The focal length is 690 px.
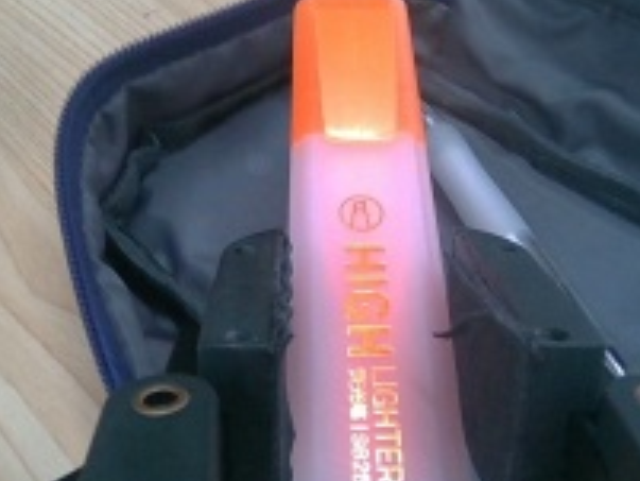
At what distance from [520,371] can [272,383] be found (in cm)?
2.6

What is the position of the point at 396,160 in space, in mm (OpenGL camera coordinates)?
(12, 12, -107)

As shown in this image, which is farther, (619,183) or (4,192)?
(4,192)

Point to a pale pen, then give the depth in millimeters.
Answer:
(482,192), 161 millimeters

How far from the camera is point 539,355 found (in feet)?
0.23

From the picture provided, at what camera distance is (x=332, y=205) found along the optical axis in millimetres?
101

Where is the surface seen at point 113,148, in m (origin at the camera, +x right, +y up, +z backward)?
(-0.048, 0.022, -0.161)

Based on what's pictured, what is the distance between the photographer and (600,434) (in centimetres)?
7.0

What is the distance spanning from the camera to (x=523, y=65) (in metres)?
0.18

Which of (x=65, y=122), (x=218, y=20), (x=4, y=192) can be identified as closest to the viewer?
(x=65, y=122)

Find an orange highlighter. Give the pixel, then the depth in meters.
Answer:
[361,329], 0.091 meters

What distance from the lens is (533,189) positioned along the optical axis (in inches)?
6.71

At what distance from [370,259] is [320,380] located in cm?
1.9

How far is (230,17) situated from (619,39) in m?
0.09

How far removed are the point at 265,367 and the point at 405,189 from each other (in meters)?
0.04

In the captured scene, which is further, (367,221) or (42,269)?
(42,269)

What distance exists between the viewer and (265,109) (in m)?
0.19

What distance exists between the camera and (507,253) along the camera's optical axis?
0.09m

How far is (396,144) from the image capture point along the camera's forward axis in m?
0.11
